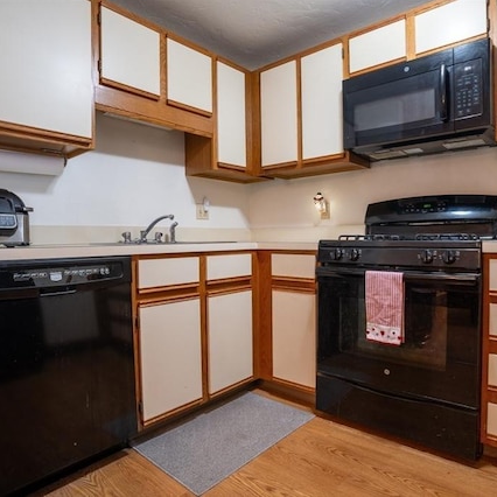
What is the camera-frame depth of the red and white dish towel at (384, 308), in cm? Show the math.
Edge pixels: (385, 271), (384, 343)
True size across the view ≈ 33.4 cm
Size in the image = √((385 - 384)² + (343 - 271)²) = 72 px
Focal length ≈ 370 px
Distance = focal length · true size / size in the image = 370 · 33.4 / 72 = 171.6 cm
